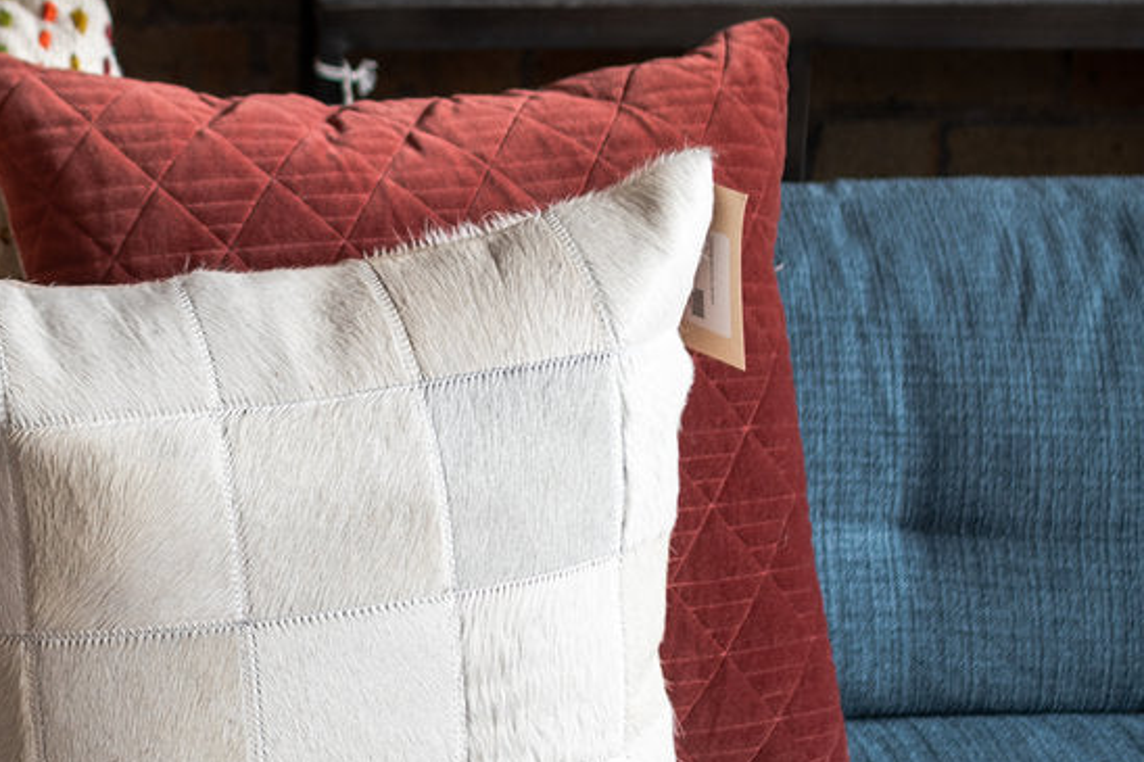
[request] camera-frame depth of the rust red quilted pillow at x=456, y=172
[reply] 2.39 m
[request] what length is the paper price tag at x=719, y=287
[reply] 0.09 m
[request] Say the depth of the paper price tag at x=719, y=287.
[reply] 2.37 m
